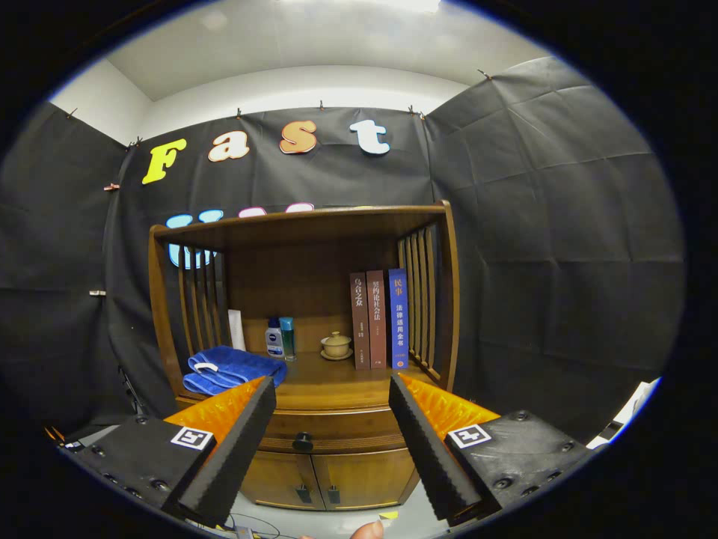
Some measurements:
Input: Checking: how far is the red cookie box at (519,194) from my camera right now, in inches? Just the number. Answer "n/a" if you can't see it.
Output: n/a
Input: At which pixel can you see the countertop, and how far away, in inches? Answer "n/a" if you can't see it.
Output: (329,382), 19 inches
Input: Where in the image do you see a little lidded cup, and how far from the camera (in inches)? Answer "n/a" if you can't see it.
Output: (336,345), 24 inches
Input: Tell me how far into the scene the folded blue towel sits, measured from the camera. Answer in inches. Just the number. Answer "n/a" if you can't see it.
Output: 16
Input: From this vantage point, how far off is the white tube at (236,329), in inches? Just the number. Answer "n/a" if you can't see it.
Output: 24
